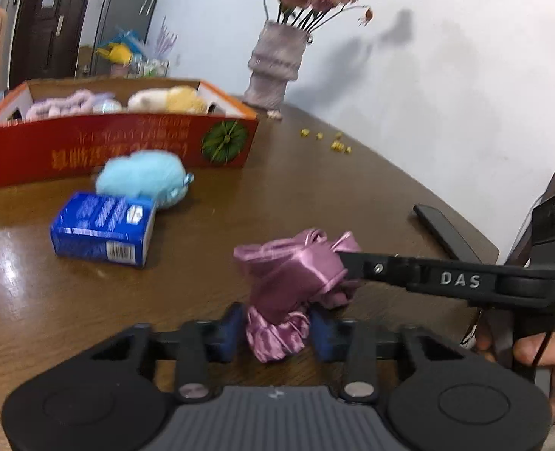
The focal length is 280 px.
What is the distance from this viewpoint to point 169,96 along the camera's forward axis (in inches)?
15.34

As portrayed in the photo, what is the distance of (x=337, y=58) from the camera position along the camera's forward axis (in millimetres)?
733

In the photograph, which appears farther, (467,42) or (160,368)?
(467,42)

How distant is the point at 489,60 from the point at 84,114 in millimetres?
738

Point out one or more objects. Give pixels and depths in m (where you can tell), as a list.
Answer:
- cream-and-yellow plush [168, 98]: 0.389 m
- light-blue plush [142, 177]: 0.215 m
- blue carton [103, 228]: 0.163 m
- red cardboard box [121, 149]: 0.250 m
- purple satin cloth [293, 274]

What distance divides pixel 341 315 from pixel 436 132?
57.0 cm

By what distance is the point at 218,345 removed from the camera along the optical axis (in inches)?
3.69

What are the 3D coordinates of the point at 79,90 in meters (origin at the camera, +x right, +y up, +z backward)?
(-0.314, 0.221, -0.332)

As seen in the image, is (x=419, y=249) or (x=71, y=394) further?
(x=419, y=249)

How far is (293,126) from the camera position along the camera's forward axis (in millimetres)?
629

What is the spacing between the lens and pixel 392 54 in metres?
0.60

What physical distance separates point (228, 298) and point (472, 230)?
1.775 feet

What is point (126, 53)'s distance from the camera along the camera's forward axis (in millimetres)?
1871

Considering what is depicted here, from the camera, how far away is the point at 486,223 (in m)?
0.51

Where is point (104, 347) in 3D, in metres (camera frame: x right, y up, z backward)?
(-0.054, -0.037, -0.069)

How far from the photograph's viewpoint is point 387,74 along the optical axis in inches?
24.73

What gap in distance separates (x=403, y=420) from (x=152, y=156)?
0.866ft

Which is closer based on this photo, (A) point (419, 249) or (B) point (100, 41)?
(A) point (419, 249)
